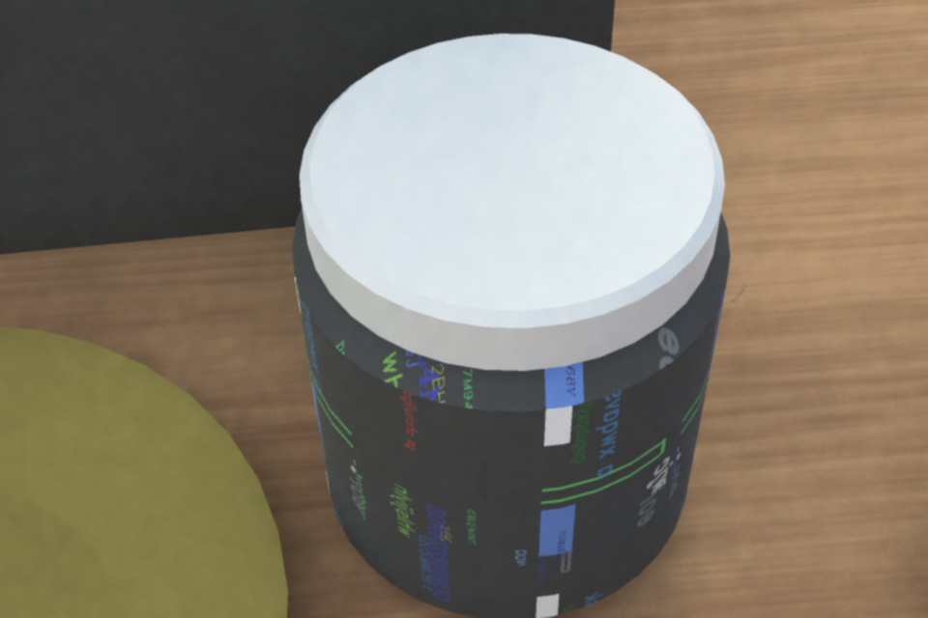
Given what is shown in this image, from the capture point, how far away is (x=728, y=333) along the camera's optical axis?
1.131 ft

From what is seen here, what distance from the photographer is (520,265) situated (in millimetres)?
227

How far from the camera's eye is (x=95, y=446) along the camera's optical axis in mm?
311

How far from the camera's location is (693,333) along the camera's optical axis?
0.241 m

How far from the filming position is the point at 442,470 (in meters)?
0.249

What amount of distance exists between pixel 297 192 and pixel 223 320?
4.0 centimetres

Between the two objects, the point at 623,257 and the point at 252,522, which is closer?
the point at 623,257

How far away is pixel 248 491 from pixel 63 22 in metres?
0.116

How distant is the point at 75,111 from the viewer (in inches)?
13.14

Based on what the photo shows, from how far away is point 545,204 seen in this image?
0.236 metres

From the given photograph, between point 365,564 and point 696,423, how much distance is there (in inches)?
3.19

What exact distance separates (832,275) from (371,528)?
0.484 feet

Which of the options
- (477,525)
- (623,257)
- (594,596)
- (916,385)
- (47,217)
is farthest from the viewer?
(47,217)

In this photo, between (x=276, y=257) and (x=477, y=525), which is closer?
(x=477, y=525)

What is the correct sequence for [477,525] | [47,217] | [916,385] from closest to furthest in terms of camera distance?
[477,525], [916,385], [47,217]

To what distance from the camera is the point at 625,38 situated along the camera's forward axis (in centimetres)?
42.3

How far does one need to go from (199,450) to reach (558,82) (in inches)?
4.55

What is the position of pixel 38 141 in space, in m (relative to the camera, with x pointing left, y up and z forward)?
(0.105, 0.041, 0.339)

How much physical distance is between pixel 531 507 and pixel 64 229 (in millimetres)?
170

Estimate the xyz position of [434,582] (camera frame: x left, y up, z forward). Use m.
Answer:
(0.006, -0.056, 0.281)

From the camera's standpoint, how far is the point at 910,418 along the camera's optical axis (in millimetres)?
326

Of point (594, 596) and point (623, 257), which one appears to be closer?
point (623, 257)

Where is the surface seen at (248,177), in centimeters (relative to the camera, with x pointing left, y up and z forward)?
(5.6, 3.4, 35.6)
